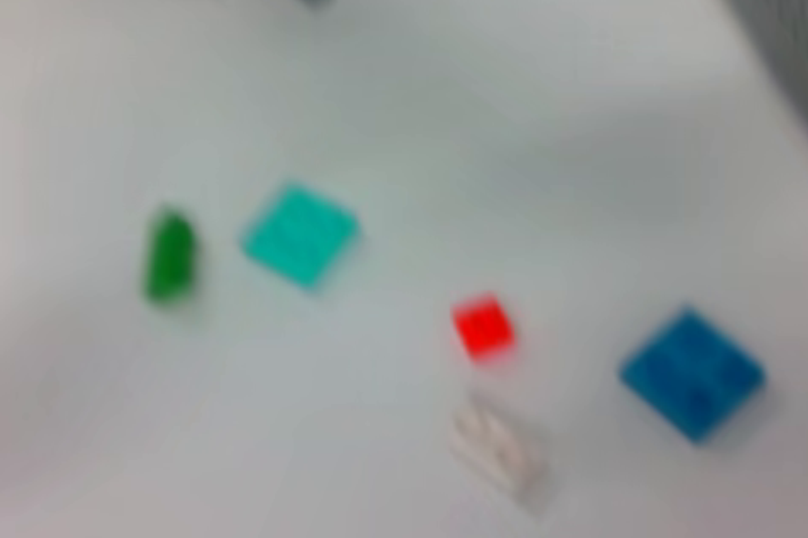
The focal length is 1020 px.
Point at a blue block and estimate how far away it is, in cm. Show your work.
Pixel: (693, 374)
Endpoints: (657, 409), (727, 340)
Apparent span = √((727 − 657)² + (409 − 340)²) = 98 px
Physical span ≈ 3.0 cm
Depth = focal length × physical span / apparent span = 1020 × 3.0 / 98 = 31.2 cm
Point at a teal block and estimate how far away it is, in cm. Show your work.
Pixel: (303, 236)
Endpoints: (263, 213), (340, 257)
Apparent span = √((340 − 263)² + (257 − 213)²) = 89 px
Physical span ≈ 3.2 cm
Depth = focal length × physical span / apparent span = 1020 × 3.2 / 89 = 36.7 cm
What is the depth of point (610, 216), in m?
0.35
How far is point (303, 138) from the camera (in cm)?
38.8
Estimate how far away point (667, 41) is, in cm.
38.7
